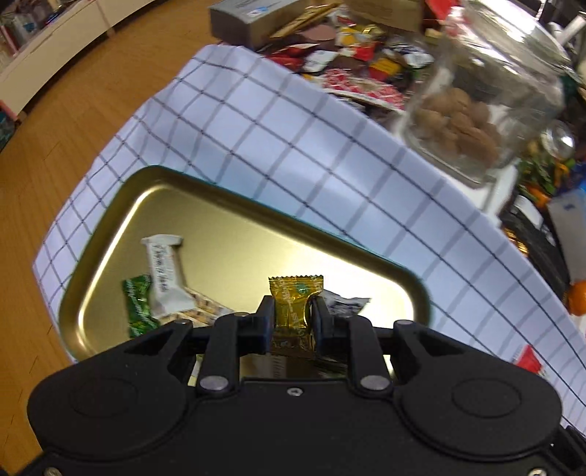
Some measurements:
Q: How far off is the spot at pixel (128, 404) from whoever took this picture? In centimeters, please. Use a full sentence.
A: From where the picture was taken, the spot at pixel (128, 404) is about 4.5 centimeters away.
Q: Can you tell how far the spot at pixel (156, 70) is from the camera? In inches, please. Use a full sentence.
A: The spot at pixel (156, 70) is at a depth of 31.1 inches.
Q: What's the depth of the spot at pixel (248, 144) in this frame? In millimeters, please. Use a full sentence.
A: The distance from the camera to the spot at pixel (248, 144) is 234 millimeters.
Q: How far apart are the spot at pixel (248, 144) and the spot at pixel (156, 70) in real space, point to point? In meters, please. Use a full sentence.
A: The direct distance between the spot at pixel (248, 144) and the spot at pixel (156, 70) works out to 0.920 meters.
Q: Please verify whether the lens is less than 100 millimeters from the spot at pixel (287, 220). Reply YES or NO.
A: NO
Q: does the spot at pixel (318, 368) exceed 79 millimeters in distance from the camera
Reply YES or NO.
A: YES
